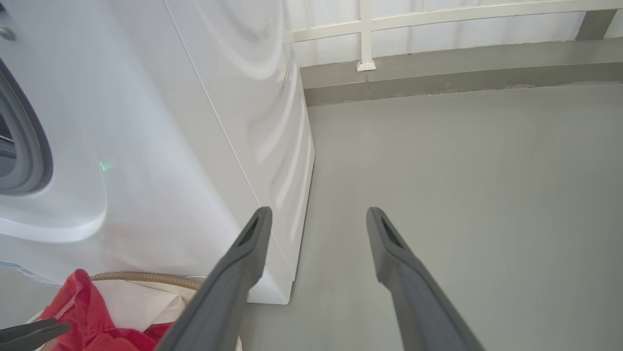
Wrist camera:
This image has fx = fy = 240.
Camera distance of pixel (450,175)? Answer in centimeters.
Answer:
60.5
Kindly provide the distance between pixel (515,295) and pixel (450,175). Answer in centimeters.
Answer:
29.8
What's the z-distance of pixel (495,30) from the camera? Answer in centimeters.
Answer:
94.3
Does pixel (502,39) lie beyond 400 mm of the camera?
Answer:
yep
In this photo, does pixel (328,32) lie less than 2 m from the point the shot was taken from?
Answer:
yep
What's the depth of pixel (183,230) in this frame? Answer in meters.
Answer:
0.263
